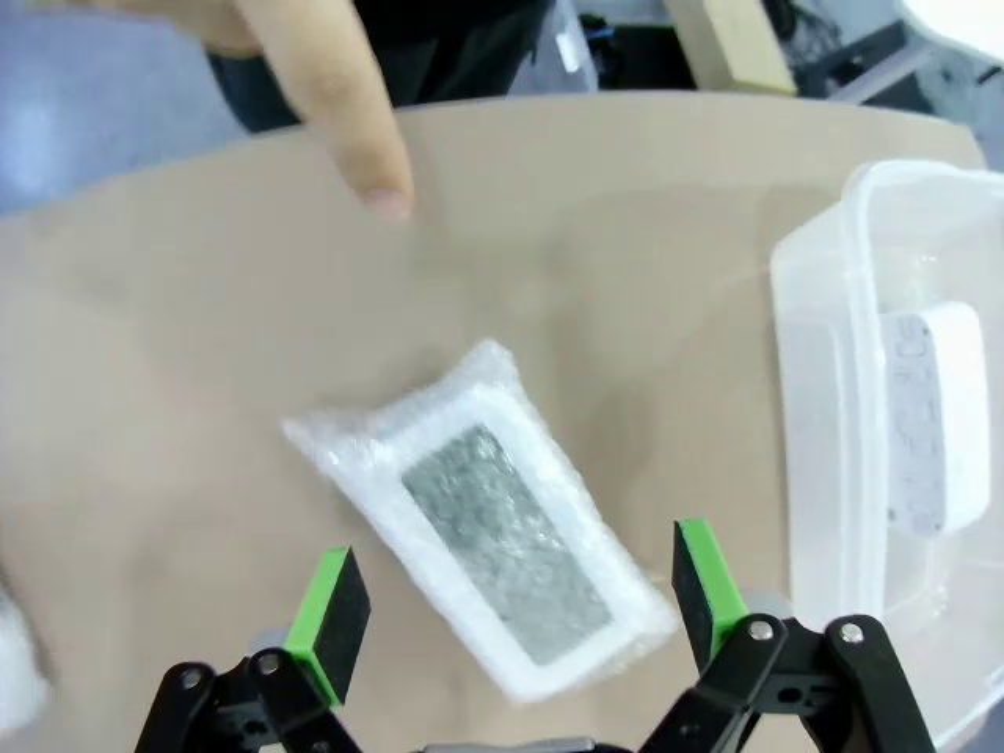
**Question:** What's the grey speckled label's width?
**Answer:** Roughly 3.9 cm

